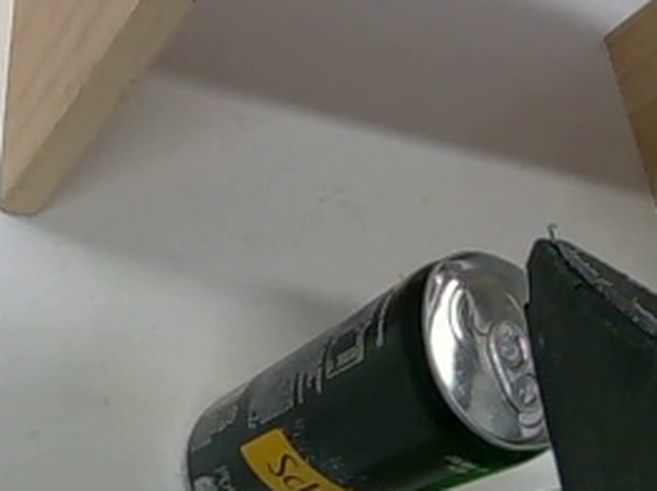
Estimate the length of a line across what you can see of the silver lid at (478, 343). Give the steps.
Real size ≈ 5.0 cm
Edge pixels: (467, 253), (492, 442)
Apparent size = √((492 - 467)² + (442 - 253)²) = 191 px
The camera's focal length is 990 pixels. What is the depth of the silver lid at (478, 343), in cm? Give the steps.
Distance = focal length × real size / apparent size = 990 × 5.0 / 191 = 25.9 cm
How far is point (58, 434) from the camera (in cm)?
33.4
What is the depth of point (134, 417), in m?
0.351
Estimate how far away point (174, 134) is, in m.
0.419
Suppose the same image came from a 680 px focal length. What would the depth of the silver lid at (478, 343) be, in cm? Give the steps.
Distance = focal length × real size / apparent size = 680 × 5.0 / 191 = 17.8 cm
